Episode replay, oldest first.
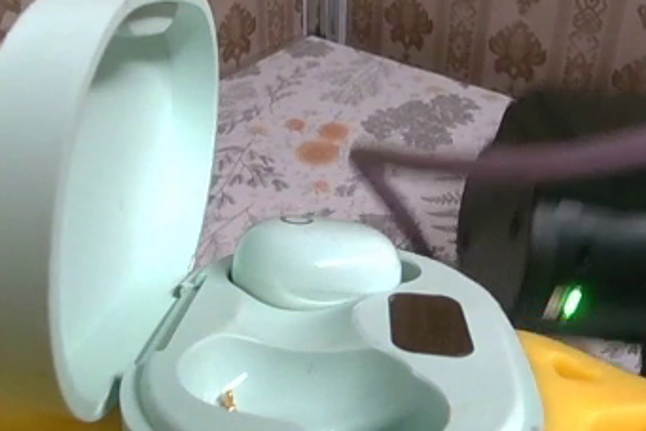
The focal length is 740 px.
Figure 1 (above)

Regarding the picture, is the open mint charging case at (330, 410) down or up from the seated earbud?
down
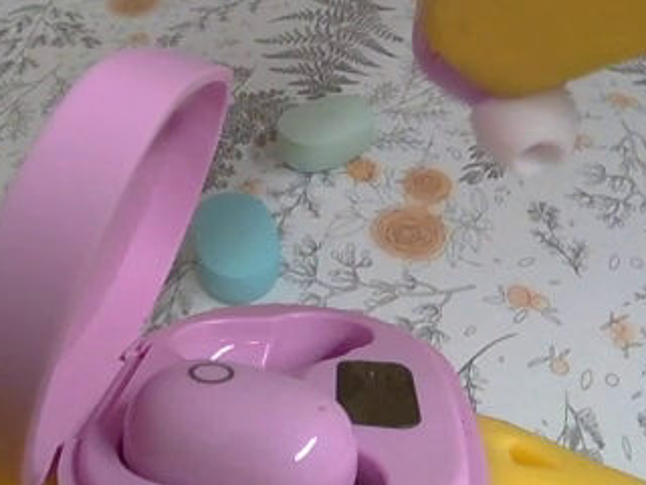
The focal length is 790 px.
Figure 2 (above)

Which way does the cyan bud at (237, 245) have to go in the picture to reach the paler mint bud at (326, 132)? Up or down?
up
